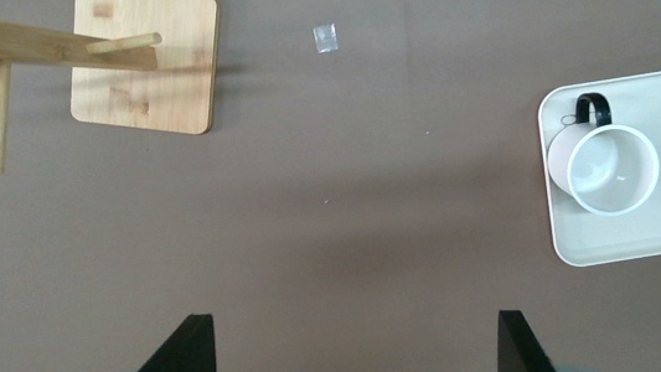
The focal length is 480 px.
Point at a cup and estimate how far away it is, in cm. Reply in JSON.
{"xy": [604, 164], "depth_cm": 57.1}
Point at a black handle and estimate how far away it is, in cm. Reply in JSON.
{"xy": [597, 99], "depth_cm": 49.9}
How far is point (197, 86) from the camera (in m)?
0.550
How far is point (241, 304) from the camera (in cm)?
58.7
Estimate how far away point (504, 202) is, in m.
0.576
